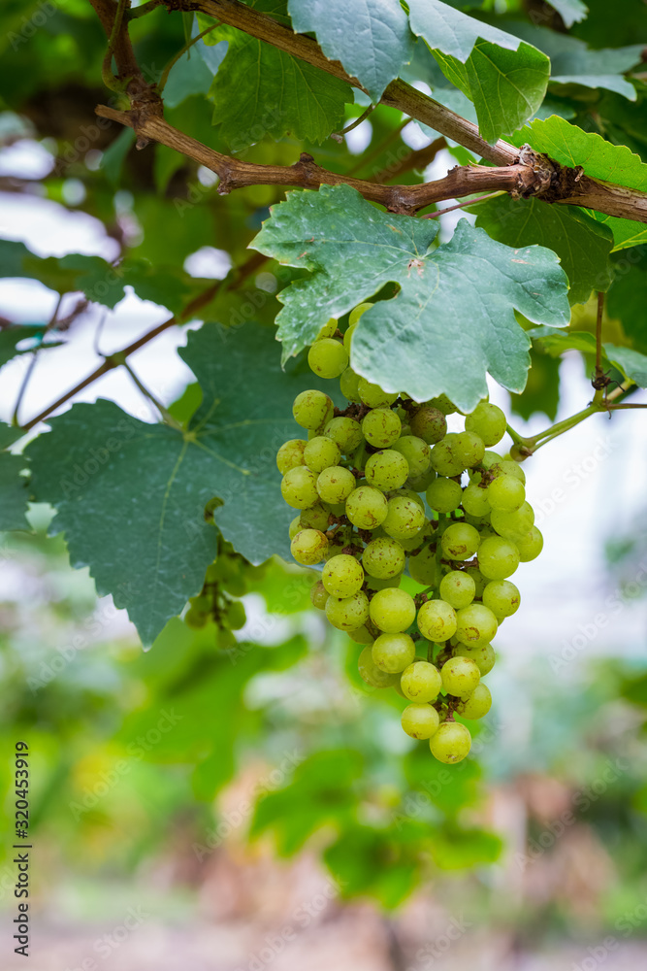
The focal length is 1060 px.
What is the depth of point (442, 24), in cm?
36.9
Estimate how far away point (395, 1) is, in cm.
37.4
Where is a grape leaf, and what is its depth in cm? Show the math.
Pixel: (173, 478)
Opposite edges: (85, 565), (280, 370)
Size in pixels = √((280 - 85)² + (565 - 370)²) = 276 px
True size ≈ 12.9 cm
Depth = focal length × true size / size in pixels = 1060 × 12.9 / 276 = 49.5 cm
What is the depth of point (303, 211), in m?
0.364
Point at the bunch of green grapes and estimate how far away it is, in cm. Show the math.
Pixel: (401, 533)
Opposite edges: (350, 316), (467, 751)
Size in pixels = √((467 - 350)² + (751 - 316)²) = 450 px
True size ≈ 15.6 cm
Depth = focal length × true size / size in pixels = 1060 × 15.6 / 450 = 36.7 cm
